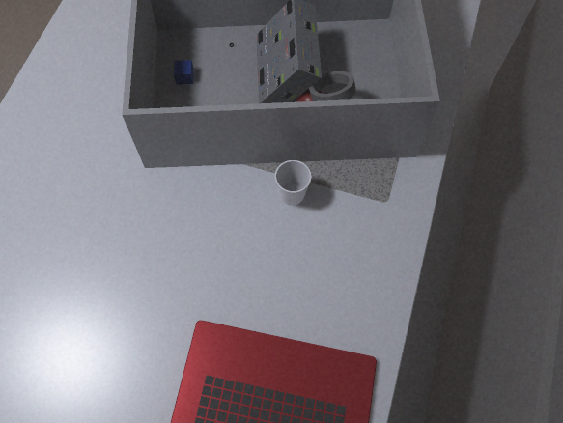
camera depth of the block at <183, 71>:
1.39 meters.
distance camera to the spot at pixel <407, 104>:
1.15 meters.
z offset the cup at <293, 181> from the laptop at <267, 405>:
0.18 meters.
distance the block at <183, 71> to the laptop at <267, 405>:
0.75 meters.
the spot at pixel <233, 2> camera depth:
1.41 meters.
lens-to-spot at pixel <67, 197> distance:
1.31 meters.
